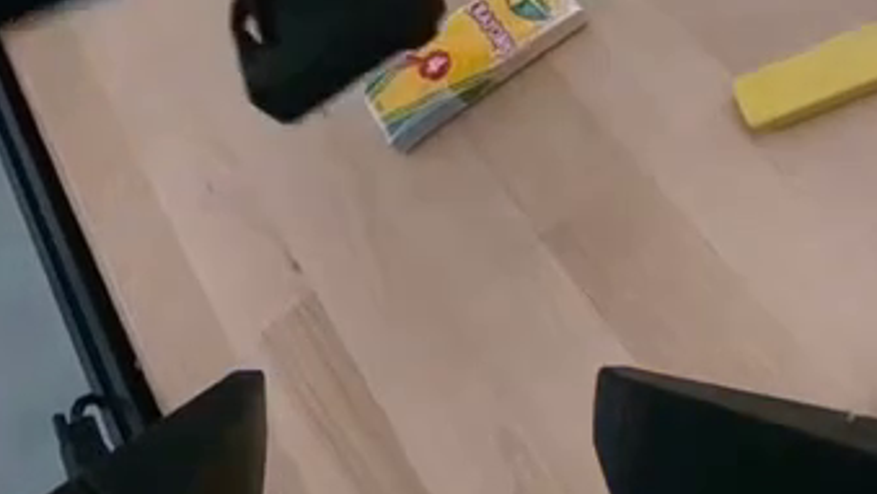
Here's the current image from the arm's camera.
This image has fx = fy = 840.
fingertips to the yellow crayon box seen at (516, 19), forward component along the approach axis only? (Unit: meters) 0.269 meters.
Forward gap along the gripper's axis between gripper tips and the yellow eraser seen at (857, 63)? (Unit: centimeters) 20.1 centimeters.
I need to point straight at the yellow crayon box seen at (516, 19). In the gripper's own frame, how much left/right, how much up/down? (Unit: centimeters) Right by 5.3 centimeters, then up by 2.9 centimeters.
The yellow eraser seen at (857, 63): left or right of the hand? Right.
